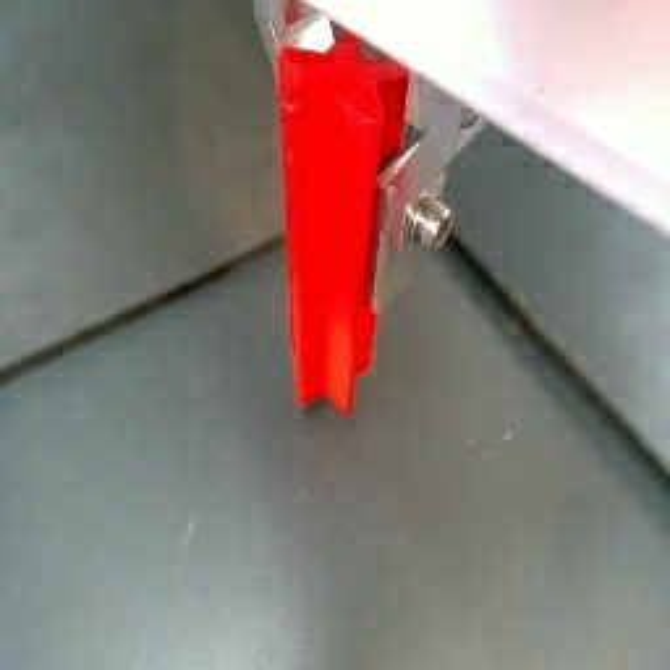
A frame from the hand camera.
[INFO] point-to-point distance the point at (454, 485)–the point at (307, 613) (meters): 0.072
[INFO] distance between the point at (417, 176) and the point at (312, 352) (meters): 0.070
[INFO] viewer distance to the point at (417, 176) (meters): 0.117
[INFO] depth to the point at (454, 485) (meters): 0.173
